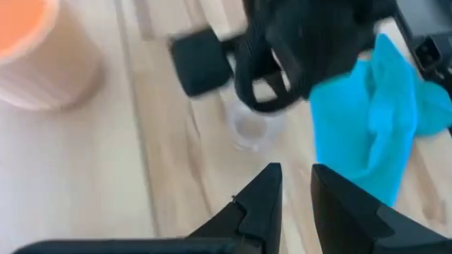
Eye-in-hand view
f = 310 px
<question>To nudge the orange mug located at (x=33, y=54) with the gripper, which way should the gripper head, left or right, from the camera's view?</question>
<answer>left</answer>
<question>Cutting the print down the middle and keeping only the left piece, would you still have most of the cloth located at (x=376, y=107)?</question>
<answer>no</answer>
